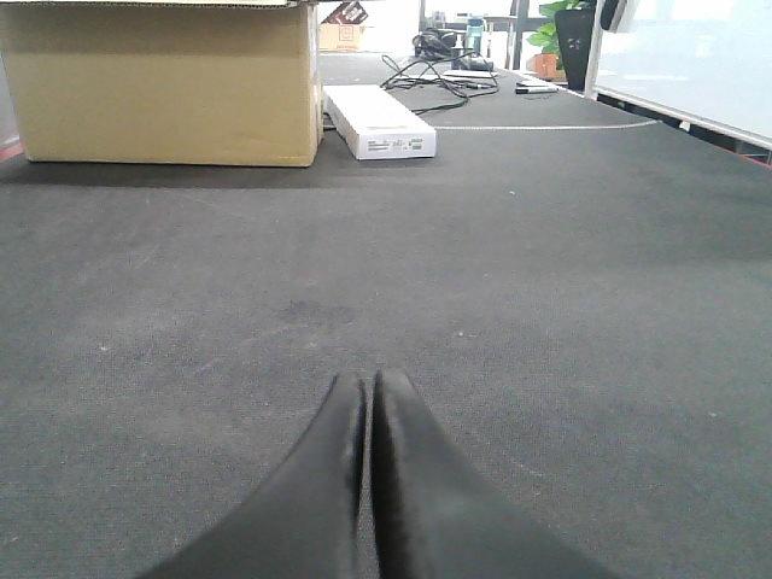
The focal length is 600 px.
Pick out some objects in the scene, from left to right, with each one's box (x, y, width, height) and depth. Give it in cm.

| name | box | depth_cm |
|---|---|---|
| brown cardboard box | [0, 0, 322, 165] | 91.7 |
| long white box | [324, 84, 113, 76] | 107.3 |
| black cable | [381, 51, 118, 64] | 185.4 |
| whiteboard | [589, 0, 183, 148] | 124.5 |

